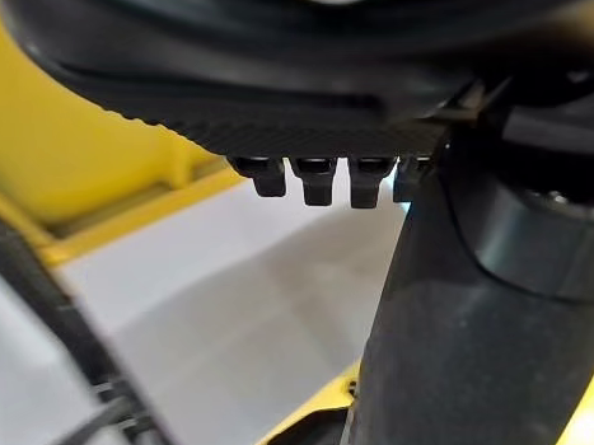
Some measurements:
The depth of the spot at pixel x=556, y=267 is 5.7 centimetres.
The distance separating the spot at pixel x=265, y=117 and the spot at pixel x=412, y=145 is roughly 3.0 centimetres.
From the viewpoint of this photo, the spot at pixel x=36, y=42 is 5.9 centimetres away.
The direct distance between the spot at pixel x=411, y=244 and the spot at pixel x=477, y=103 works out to 3.0 centimetres.
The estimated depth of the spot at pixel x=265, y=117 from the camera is 6.4 centimetres.
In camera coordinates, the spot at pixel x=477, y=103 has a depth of 5.7 centimetres.
